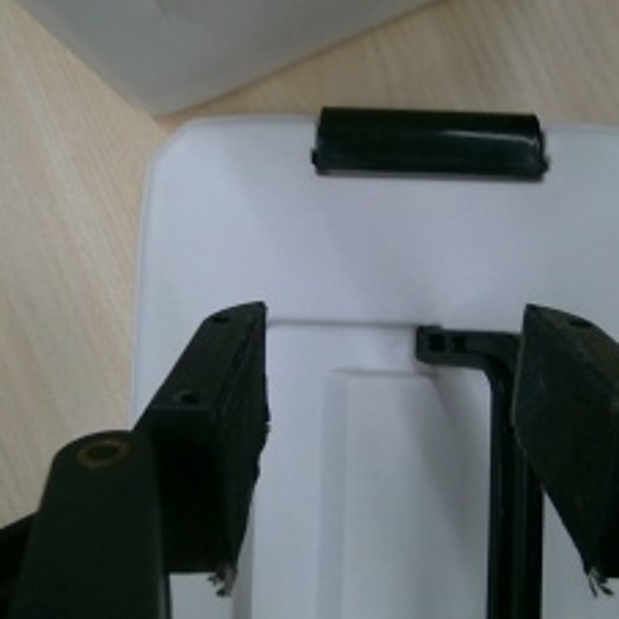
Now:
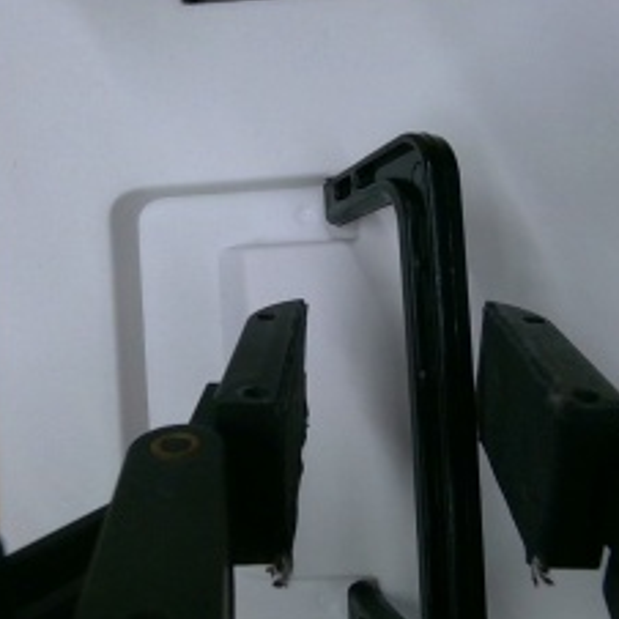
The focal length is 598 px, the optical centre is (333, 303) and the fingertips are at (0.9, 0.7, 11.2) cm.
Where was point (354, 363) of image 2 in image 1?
[437, 480]
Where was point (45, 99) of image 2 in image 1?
[196, 237]
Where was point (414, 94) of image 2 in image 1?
[493, 265]
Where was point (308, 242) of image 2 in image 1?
[398, 373]
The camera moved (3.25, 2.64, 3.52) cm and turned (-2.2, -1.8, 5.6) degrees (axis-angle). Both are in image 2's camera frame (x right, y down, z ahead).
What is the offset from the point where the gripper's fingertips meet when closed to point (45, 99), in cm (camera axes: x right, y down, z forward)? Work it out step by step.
Match in image 1: (196, 237)
Lens distortion: small
Corrected for the turn = (196, 237) rotated by (2.2, 1.8, -5.6) degrees = (208, 227)
Disparity in x = 208 − 45 = 163 px
Pixels from centre = 208 − 333 = -125 px
Depth = (focal length × move right − pixels from centre × move ahead) ÷ disparity = (598 × 3.25 − (-125) × 3.52) ÷ 163 = (1943.5 − (-440)) ÷ 163 = 2383.5 ÷ 163 = 14.6 cm
Right of the camera = (x − centre x) × depth ÷ focal length = (45 − 333) × 14.6 ÷ 598 = -7.0 cm
Down from the camera = (y − centre y) × depth ÷ focal length = (99 − 303) × 14.6 ÷ 598 = -5.0 cm
Offset = (right, down, depth) − fingertips = (-7.0, -5.0, 14.6) − (0.9, 0.7, 11.2) = (-7.9, -5.7, 3.4) cm
If I closed now, would that point be between the fingertips? no
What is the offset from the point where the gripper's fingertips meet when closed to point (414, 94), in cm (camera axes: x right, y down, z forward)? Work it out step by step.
Match in image 1: (493, 265)
Lens distortion: small
Corrected for the turn = (493, 265) rotated by (2.2, 1.8, -5.6) degrees = (508, 225)
Disparity in y = 225 − 94 = 131 px
Pixels from centre = 225 − 303 = -78 px
Depth = (focal length × move down − pixels from centre × move ahead) ÷ disparity = (598 × 2.64 − (-78) × 3.52) ÷ 131 = (1578.72 − (-274.56)) ÷ 131 = 1853.28 ÷ 131 = 14.1 cm
Right of the camera = (x − centre x) × depth ÷ focal length = (414 − 333) × 14.1 ÷ 598 = 1.9 cm
Down from the camera = (y − centre y) × depth ÷ focal length = (94 − 303) × 14.1 ÷ 598 = -4.9 cm
Offset = (right, down, depth) − fingertips = (1.9, -4.9, 14.1) − (0.9, 0.7, 11.2) = (1.0, -5.6, 2.9) cm
If I closed now, would that point be between the fingertips? no
